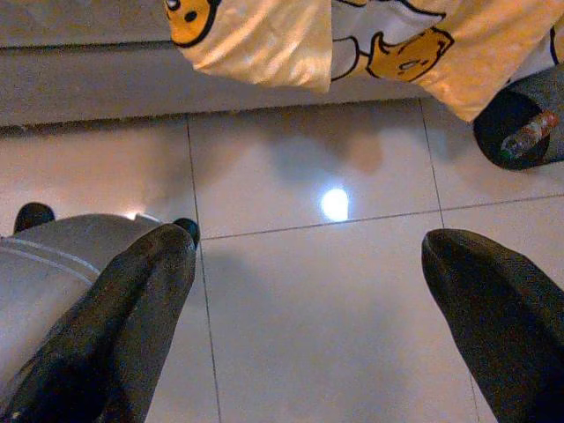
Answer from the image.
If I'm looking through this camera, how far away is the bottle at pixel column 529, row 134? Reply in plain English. The camera is 713 mm from the bottle at pixel column 529, row 134.
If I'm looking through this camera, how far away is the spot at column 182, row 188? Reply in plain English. The camera is 683 mm from the spot at column 182, row 188.
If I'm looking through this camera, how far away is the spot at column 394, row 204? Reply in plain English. The camera is 756 mm from the spot at column 394, row 204.
